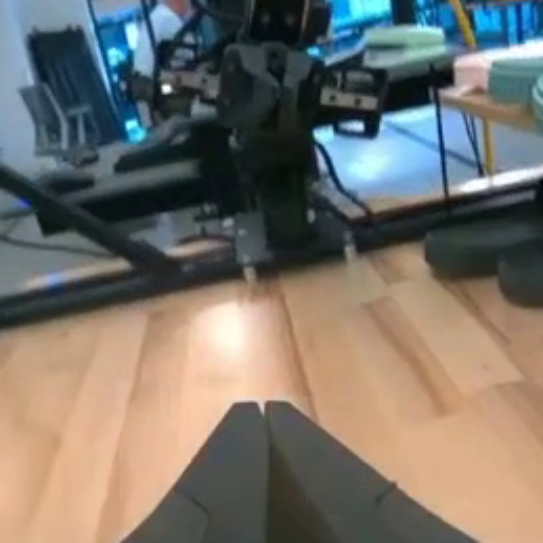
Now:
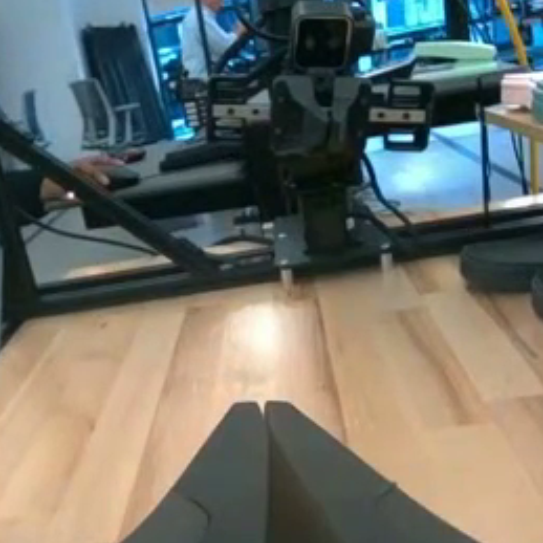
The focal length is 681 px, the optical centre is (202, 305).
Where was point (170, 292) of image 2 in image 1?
[132, 297]
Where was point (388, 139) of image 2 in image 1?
[340, 127]
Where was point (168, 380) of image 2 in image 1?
[135, 389]
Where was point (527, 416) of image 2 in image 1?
[505, 403]
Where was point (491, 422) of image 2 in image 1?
[470, 411]
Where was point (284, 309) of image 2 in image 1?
[249, 307]
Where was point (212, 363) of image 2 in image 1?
[180, 368]
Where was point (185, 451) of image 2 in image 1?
[157, 464]
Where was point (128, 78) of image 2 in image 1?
[79, 82]
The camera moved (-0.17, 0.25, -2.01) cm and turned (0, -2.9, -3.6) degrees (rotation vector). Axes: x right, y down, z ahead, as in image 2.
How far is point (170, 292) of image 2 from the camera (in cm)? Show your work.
Match in image 1: (132, 297)
Lens distortion: small
Without the rotation = (132, 297) rotated by (0, 2.9, 3.6) degrees = (167, 294)
Shift in x = 167 − 170 = -3 px, too small to triangulate
Depth by eye ≈ 78.1 cm
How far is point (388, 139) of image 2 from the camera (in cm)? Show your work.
Match in image 1: (340, 127)
Lens distortion: small
Without the rotation = (340, 127) rotated by (0, 2.9, 3.6) degrees = (387, 135)
Shift in y = 135 − 139 = -4 px, too small to triangulate
Depth by eye ≈ 59.3 cm
